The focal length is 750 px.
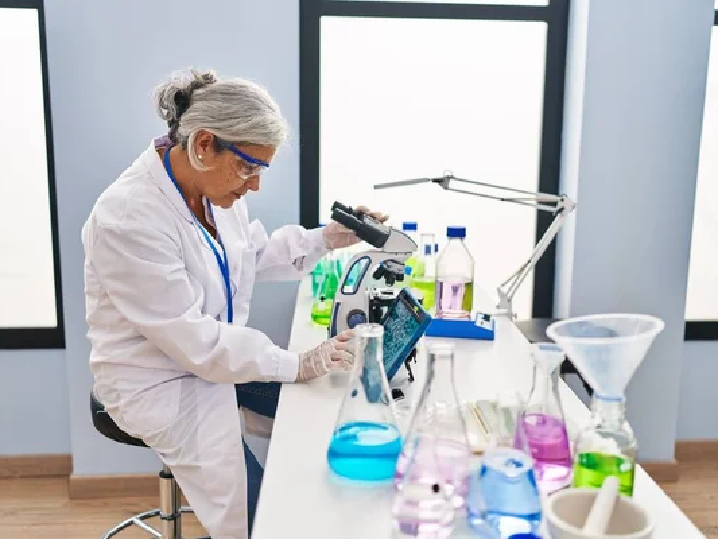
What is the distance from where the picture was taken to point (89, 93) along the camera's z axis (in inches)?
98.6

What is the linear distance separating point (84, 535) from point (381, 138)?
173cm

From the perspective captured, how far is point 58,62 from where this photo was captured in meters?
2.47

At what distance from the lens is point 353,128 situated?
110 inches

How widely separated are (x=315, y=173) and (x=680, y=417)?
176 centimetres

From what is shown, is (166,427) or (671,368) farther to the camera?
(671,368)

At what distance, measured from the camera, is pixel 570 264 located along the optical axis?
9.03 ft

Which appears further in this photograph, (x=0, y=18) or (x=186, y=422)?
(x=0, y=18)

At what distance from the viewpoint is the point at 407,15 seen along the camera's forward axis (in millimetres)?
2686

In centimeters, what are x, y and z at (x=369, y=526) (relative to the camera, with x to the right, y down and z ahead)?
(2, 37, 109)

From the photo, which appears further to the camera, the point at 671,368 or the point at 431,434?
the point at 671,368

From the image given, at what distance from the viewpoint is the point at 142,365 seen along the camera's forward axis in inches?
67.2

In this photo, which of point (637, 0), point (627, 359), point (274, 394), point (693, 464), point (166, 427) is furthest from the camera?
point (693, 464)

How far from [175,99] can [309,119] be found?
1000 mm

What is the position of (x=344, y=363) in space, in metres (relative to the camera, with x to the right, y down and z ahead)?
(-0.03, 0.20, 1.61)

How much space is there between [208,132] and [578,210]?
1521mm

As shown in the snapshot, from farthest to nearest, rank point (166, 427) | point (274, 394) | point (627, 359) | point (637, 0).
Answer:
point (637, 0)
point (274, 394)
point (166, 427)
point (627, 359)

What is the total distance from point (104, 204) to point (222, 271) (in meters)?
0.34

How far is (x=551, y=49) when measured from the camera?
2.75 m

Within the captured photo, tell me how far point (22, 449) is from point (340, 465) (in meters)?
2.10

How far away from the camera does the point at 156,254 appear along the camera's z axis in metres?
1.63

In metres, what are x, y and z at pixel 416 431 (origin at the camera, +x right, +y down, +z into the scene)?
(0.08, 0.24, 1.09)

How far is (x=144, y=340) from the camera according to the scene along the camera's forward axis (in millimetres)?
1705
